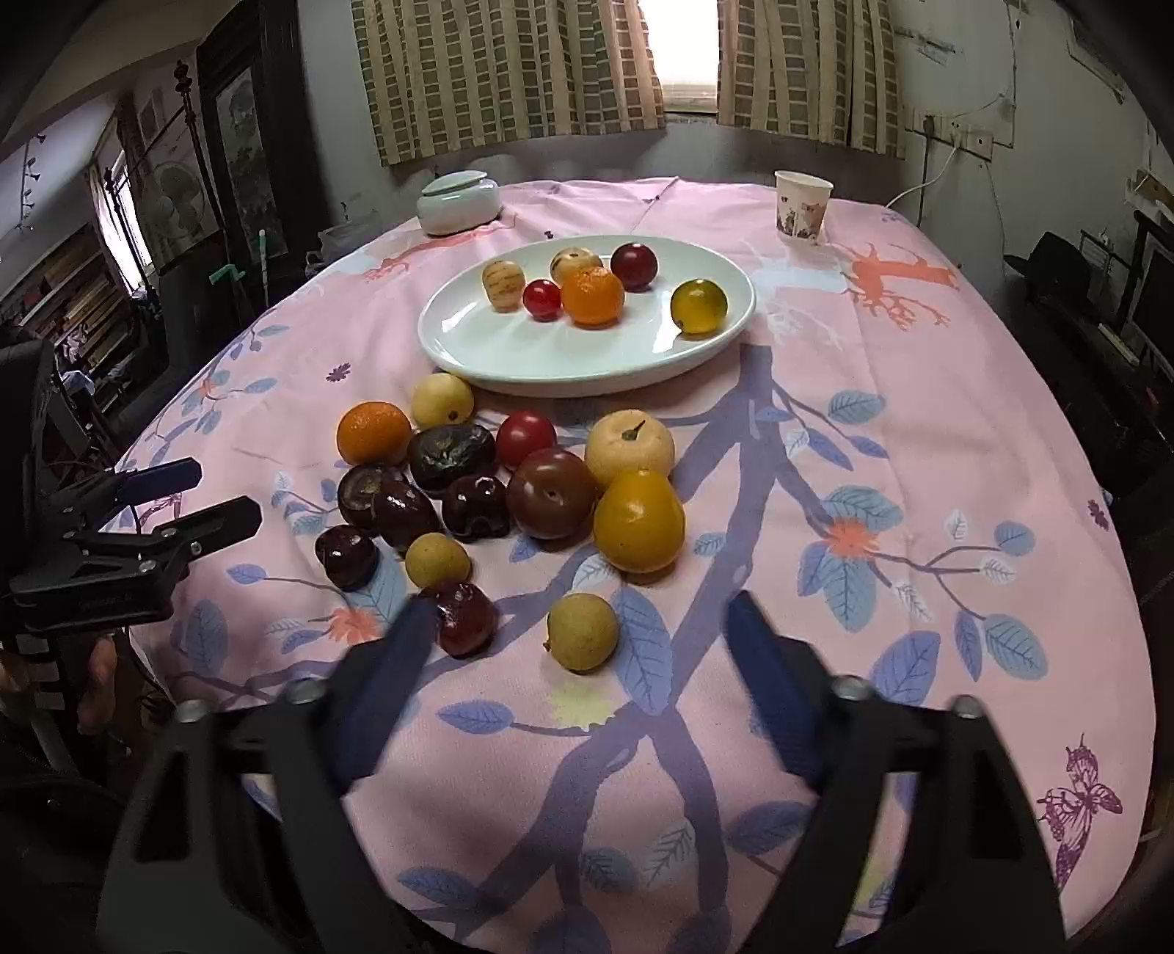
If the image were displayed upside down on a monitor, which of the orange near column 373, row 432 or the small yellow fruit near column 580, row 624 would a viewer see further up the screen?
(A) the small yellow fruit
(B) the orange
A
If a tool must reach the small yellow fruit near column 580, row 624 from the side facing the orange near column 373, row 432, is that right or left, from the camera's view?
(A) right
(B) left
B
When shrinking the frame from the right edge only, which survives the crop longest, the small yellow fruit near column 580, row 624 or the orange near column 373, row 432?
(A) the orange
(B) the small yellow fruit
A
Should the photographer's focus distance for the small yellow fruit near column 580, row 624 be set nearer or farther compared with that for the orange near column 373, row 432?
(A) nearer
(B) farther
A
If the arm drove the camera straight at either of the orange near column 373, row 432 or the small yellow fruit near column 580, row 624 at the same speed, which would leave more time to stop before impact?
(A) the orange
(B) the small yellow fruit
A
